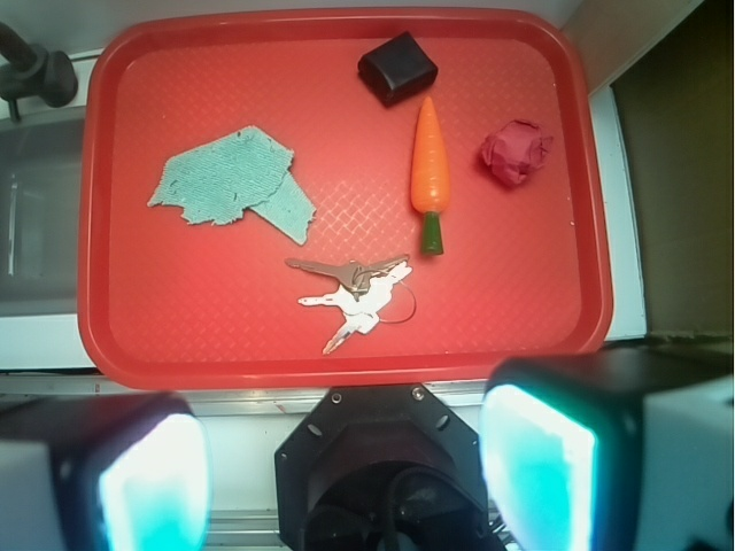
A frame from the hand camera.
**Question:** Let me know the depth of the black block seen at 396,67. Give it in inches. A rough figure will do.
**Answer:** 11 inches

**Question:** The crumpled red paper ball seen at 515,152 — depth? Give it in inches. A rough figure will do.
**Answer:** 11 inches

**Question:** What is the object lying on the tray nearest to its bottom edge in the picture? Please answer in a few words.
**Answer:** A bunch of keys

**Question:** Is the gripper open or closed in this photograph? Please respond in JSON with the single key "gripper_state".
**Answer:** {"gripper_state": "open"}

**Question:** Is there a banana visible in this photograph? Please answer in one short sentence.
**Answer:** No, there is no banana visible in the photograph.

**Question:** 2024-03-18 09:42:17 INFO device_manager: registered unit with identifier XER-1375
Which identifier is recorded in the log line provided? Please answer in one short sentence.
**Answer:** The recorded identifier is XER-1375.

